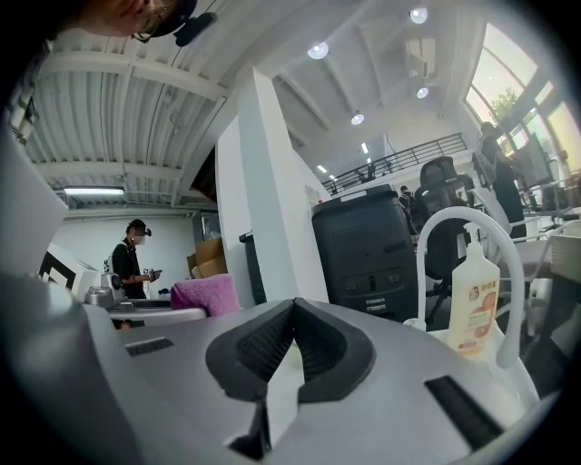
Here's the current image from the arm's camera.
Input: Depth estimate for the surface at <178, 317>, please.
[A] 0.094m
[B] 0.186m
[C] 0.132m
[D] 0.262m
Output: A
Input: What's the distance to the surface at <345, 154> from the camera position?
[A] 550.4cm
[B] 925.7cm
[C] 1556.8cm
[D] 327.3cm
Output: A
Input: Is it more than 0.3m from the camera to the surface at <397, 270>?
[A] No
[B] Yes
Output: B
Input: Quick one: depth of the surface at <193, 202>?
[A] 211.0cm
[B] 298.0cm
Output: B
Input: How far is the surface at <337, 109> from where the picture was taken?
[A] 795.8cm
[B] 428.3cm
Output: B
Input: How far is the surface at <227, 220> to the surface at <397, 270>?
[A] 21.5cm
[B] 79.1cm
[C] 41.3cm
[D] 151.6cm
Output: D
